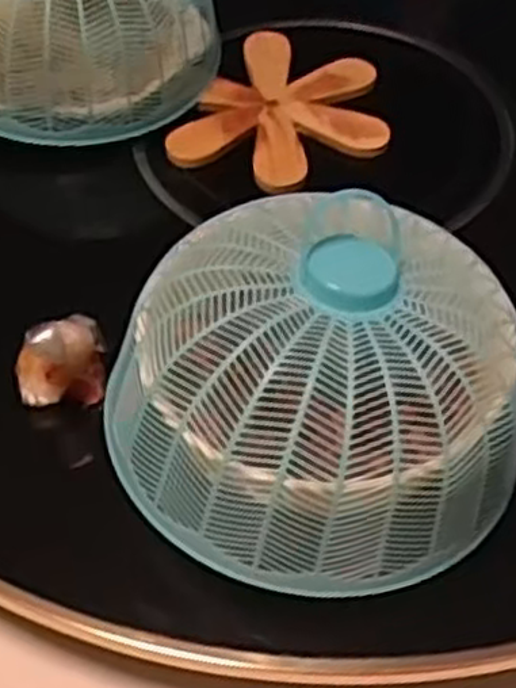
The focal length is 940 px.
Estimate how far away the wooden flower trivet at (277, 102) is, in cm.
67.6
